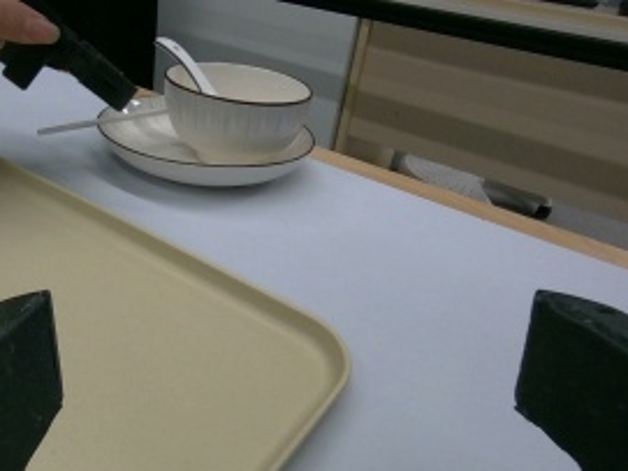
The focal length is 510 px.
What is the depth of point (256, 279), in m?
0.29
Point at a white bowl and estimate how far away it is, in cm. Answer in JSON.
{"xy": [244, 124], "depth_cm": 35.6}
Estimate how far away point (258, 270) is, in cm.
30.3
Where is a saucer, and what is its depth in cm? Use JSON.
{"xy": [165, 165], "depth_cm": 35.7}
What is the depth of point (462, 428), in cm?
21.6
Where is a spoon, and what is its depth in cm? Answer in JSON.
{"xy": [161, 42], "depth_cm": 41.3}
